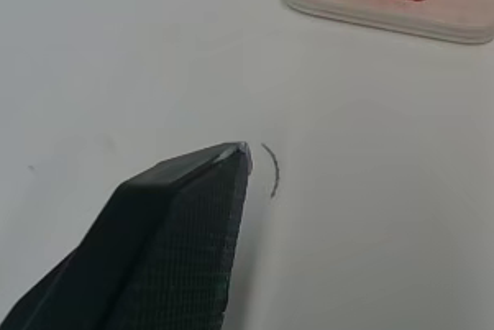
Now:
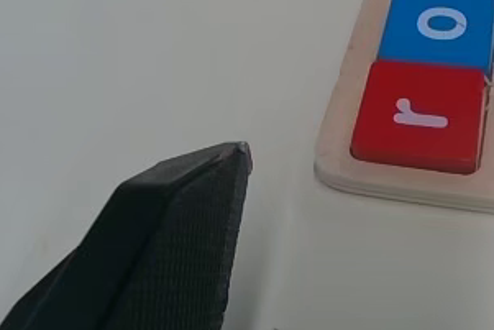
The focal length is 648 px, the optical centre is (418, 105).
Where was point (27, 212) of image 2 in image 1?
[8, 32]
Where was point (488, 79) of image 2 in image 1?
out of view
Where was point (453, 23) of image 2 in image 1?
out of view
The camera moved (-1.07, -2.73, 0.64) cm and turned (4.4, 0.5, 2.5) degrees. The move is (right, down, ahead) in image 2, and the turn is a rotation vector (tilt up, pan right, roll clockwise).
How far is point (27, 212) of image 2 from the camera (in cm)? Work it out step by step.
Same point in image 1: (8, 32)
Lens distortion: too large to triangulate
Depth by eye ≈ 15.4 cm
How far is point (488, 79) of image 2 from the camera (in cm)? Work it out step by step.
Same point in image 1: out of view, so can't triangulate
Depth by eye ≈ 16.2 cm
